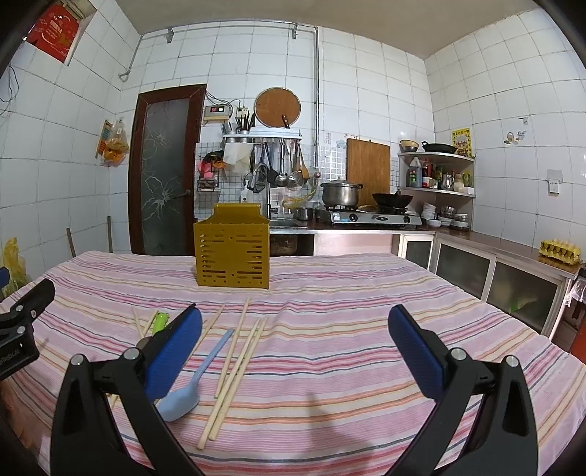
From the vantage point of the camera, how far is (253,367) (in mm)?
219

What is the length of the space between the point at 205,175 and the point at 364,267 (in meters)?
1.418

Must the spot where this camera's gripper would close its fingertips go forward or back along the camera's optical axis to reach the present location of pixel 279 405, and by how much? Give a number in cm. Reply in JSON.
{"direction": "forward", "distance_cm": 3.7}

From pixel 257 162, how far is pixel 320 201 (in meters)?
0.579

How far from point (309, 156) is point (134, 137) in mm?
1518

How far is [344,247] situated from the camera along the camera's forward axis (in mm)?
1331

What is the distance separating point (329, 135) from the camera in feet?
5.602

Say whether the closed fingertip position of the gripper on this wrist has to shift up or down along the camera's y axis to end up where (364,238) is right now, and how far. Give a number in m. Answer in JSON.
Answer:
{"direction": "up", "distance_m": 0.048}

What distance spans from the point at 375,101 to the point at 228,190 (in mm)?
1560

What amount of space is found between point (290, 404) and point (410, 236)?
4.738 ft

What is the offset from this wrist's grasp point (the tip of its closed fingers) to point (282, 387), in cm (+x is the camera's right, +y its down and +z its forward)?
(-1.3, 11.1, 6.2)

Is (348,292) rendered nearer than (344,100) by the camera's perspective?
Yes

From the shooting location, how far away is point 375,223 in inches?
53.83

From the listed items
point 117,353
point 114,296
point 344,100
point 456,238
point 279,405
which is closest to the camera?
point 279,405

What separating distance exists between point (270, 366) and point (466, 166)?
7.128 feet

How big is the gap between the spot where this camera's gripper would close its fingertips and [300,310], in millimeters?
235

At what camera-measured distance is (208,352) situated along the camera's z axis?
0.237 metres

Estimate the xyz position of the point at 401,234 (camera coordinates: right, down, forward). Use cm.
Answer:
(69.6, -3.6, 134.9)

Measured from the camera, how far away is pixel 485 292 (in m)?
0.948

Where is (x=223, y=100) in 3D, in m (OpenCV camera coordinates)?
(-0.561, -1.121, 1.500)

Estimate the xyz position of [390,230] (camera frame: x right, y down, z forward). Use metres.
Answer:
(0.604, -0.062, 1.327)

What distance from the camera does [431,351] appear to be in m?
0.065

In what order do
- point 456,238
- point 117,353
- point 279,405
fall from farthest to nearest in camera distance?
point 456,238 > point 117,353 > point 279,405

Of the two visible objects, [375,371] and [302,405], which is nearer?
[302,405]

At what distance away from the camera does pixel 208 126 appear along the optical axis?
1.521 m

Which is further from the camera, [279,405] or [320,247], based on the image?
[320,247]

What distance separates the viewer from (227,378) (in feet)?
0.653
